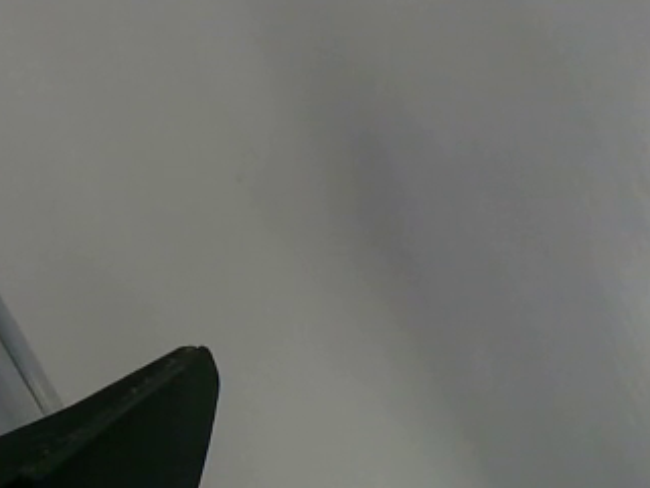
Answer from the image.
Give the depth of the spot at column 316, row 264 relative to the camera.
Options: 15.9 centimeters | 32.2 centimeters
32.2 centimeters
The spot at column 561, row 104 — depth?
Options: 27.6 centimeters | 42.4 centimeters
27.6 centimeters
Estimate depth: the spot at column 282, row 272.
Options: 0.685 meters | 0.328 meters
0.328 meters
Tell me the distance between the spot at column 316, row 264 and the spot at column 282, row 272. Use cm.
1.6 centimeters
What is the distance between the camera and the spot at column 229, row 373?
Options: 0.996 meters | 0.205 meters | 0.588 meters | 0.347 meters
0.347 meters
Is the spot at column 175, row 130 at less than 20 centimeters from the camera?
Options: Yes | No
No
